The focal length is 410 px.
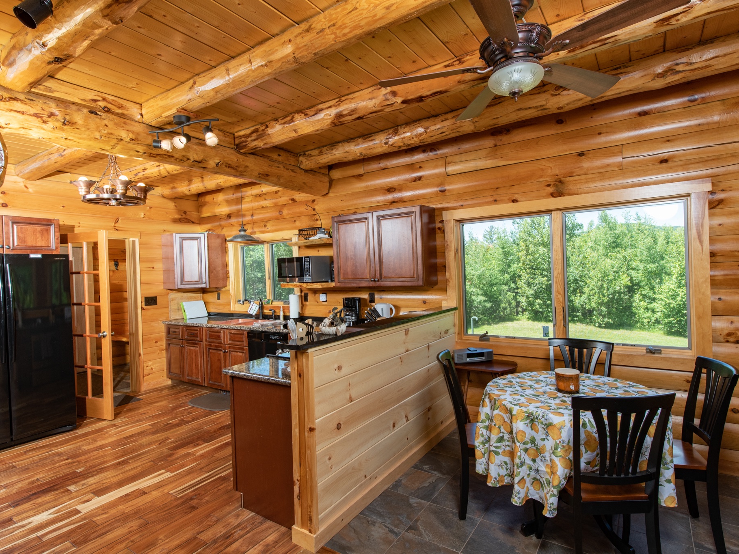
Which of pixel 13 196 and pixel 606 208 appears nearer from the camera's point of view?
pixel 606 208

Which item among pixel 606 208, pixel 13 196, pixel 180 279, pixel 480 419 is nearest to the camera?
pixel 480 419

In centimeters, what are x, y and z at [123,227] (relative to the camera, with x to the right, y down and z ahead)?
(-323, -65, 532)

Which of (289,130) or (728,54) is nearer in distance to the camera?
(728,54)

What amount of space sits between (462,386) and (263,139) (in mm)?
2971

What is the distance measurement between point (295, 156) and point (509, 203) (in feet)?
7.47

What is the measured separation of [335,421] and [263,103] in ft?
7.98

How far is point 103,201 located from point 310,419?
2.91 metres

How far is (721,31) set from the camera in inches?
102

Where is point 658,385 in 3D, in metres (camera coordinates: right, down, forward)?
(2.18, 0.82, 3.15)

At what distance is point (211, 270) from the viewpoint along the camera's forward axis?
5685mm

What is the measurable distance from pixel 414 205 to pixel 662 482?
2729 mm

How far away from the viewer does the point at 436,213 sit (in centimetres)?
409

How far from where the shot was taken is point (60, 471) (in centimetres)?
317

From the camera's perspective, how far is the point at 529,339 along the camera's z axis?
3.68 meters

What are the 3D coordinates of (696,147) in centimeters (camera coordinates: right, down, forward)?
(235, -93, 300)

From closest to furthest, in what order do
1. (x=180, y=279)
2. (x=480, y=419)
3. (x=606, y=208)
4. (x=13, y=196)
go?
1. (x=480, y=419)
2. (x=606, y=208)
3. (x=13, y=196)
4. (x=180, y=279)

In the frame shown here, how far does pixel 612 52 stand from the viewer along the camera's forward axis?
9.05 feet

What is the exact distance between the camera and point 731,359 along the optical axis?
2948 millimetres

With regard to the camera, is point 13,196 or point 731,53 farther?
point 13,196

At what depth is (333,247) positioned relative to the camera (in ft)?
14.5

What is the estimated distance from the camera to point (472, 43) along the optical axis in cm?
251

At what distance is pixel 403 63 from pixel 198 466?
333 cm
